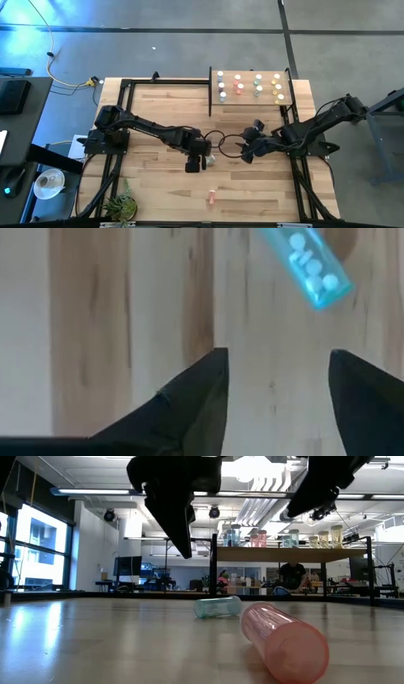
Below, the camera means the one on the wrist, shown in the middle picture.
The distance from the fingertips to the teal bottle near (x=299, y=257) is 8.5 cm.
